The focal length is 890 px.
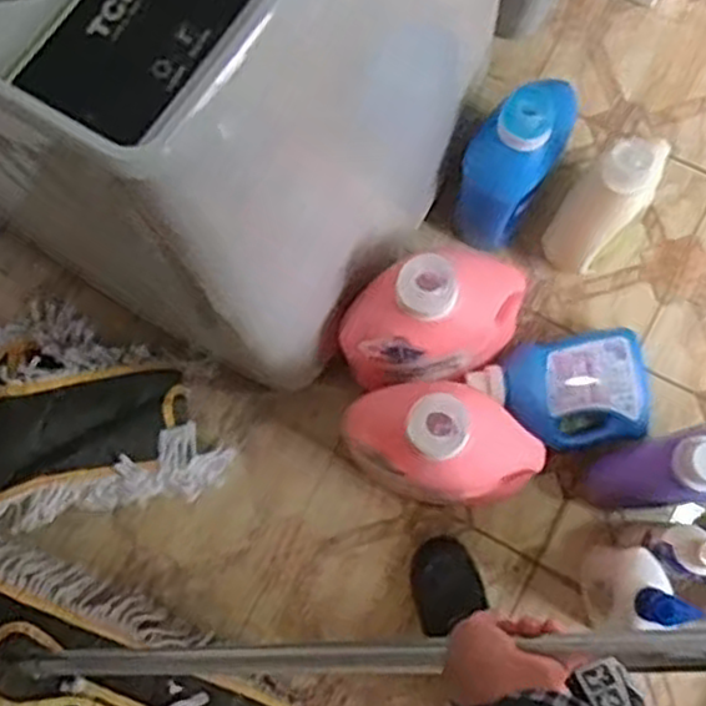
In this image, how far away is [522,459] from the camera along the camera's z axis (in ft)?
3.244

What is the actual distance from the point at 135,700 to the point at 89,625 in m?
0.101

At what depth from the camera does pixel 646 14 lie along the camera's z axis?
4.263 feet

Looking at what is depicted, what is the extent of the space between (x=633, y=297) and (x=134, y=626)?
76.9cm

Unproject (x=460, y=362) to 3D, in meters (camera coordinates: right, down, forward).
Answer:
(0.131, 0.011, 1.086)

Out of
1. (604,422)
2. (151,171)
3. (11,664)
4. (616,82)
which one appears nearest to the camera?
(151,171)

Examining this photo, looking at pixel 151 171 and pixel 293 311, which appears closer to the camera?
pixel 151 171

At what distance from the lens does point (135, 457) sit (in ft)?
3.757

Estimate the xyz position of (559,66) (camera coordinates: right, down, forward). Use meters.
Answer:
(0.301, -0.418, 1.290)

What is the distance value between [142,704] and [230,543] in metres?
0.224

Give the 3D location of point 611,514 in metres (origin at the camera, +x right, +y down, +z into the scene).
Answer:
(0.331, 0.206, 1.159)

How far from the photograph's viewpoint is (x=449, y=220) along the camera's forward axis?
126.3 cm

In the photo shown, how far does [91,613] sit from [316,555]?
11.19 inches

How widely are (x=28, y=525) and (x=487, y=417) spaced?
603mm

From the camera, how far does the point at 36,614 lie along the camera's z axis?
3.502 ft

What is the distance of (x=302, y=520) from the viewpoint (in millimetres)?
1182

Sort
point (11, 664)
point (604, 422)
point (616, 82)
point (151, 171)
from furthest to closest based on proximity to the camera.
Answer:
1. point (616, 82)
2. point (604, 422)
3. point (11, 664)
4. point (151, 171)

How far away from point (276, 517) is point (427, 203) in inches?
18.22

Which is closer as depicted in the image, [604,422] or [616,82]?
[604,422]

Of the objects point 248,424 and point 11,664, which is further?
point 248,424

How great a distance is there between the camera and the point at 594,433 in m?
1.137

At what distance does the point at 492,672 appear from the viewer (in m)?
0.530

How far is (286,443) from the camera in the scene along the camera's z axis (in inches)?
47.42
